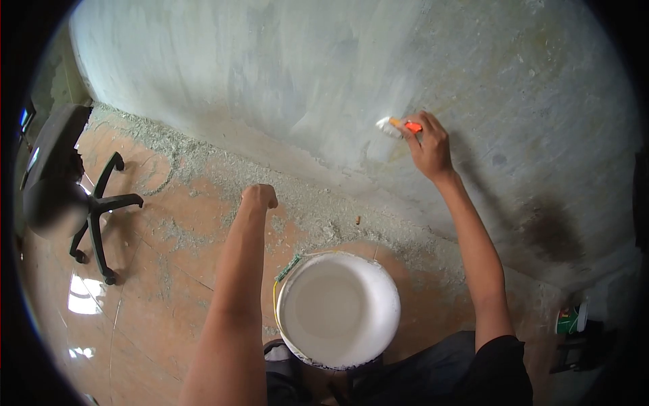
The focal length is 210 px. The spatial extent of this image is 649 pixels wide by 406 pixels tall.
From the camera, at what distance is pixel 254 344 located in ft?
0.547

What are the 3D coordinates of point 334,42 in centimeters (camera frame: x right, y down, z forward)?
(0.4, -28.8, 30.0)

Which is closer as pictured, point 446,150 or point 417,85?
point 446,150

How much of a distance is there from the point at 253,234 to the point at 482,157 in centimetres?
51.6

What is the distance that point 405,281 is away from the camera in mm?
680

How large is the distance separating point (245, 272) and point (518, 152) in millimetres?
602

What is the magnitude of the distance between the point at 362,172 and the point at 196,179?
0.598 meters

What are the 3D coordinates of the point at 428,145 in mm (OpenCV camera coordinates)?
(144, -80, 279)

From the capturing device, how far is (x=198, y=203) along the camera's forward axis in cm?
62.1

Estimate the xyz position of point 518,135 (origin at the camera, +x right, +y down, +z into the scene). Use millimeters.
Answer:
(415, -142, 304)

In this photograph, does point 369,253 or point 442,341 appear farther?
point 369,253

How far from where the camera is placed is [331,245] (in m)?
0.675

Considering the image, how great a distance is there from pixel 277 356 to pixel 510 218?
86.1 cm

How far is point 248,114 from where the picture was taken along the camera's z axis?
53.3 cm

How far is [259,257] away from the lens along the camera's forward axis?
283mm

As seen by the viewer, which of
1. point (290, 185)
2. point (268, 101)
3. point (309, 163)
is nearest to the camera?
point (268, 101)

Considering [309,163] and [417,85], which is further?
[309,163]

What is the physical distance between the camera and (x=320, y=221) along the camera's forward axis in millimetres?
701

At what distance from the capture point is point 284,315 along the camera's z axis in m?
0.386

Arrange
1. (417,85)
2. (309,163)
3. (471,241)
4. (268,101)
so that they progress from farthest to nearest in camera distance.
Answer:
(309,163)
(268,101)
(417,85)
(471,241)

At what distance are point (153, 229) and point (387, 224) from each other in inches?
34.30

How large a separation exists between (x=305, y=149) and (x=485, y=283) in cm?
56.5

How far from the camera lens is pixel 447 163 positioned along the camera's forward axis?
302 mm
